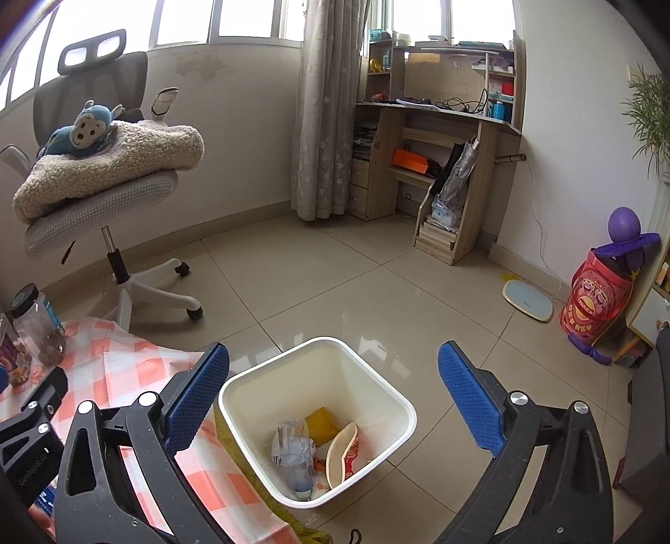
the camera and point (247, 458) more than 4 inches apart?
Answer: yep
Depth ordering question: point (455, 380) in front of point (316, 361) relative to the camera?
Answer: yep
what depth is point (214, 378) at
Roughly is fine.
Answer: 4 inches
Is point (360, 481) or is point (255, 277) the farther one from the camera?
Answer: point (255, 277)
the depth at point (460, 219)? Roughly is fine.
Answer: 42 inches
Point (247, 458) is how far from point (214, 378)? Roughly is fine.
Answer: 10 inches
